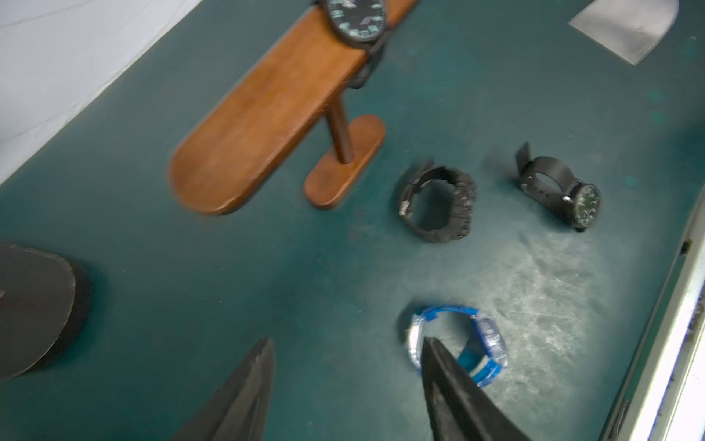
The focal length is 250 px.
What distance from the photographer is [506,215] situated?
258 mm

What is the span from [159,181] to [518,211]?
424 mm

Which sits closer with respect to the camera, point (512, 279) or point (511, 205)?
point (512, 279)

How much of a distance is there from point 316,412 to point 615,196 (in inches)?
14.02

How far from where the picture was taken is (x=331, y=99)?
14.1 centimetres

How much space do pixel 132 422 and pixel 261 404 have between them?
0.285 m

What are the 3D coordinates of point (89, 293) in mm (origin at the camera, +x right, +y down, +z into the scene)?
(-292, 85, 279)

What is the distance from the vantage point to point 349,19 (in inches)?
5.80

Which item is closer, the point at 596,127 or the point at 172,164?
the point at 172,164

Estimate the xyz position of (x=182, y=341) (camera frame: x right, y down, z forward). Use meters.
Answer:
(-0.170, 0.123, 0.253)

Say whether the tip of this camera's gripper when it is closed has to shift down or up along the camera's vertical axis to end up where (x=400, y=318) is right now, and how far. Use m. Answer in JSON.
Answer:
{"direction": "down", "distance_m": 0.045}

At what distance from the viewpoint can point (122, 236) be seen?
0.973ft

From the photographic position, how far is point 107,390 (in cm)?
24.7

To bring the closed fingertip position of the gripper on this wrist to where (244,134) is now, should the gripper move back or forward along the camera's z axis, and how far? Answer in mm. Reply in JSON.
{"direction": "forward", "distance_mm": 34}

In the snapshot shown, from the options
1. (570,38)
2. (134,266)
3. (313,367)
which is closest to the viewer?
(313,367)

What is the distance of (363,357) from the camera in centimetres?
23.2

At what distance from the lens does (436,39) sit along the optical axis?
339mm

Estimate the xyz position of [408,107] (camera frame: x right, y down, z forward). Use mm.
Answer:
(77, -125, 311)

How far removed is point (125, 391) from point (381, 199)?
0.317 m

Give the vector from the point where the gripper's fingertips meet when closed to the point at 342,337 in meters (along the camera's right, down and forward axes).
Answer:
(-0.006, 0.062, 0.144)

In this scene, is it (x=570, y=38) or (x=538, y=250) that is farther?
(x=570, y=38)

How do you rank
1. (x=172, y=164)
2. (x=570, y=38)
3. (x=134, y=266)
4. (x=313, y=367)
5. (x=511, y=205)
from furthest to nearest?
(x=570, y=38), (x=134, y=266), (x=511, y=205), (x=313, y=367), (x=172, y=164)

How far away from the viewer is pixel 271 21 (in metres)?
0.381

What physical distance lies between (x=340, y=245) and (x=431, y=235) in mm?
95

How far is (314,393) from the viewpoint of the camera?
227mm

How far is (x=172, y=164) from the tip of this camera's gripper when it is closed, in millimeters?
119

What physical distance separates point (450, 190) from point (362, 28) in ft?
0.597
